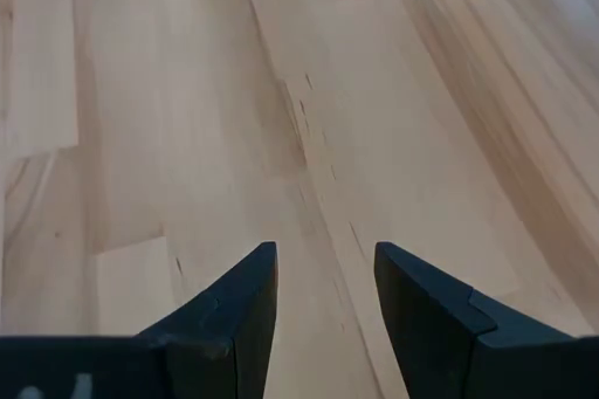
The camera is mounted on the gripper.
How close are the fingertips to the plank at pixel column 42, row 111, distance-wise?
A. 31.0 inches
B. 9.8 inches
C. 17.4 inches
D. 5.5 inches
B.
